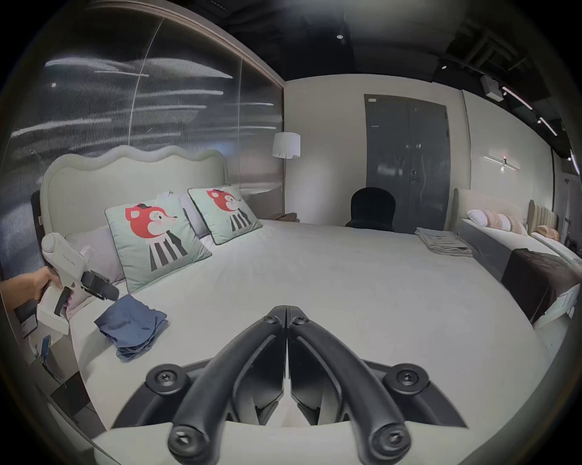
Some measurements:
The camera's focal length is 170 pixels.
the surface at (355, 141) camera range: 2.262 m
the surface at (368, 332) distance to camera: 0.337 m
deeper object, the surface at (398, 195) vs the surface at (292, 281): the surface at (398, 195)
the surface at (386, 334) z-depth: 0.320 m
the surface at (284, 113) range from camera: 2.495 m
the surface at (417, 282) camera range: 0.502 m
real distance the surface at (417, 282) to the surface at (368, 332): 0.328 m
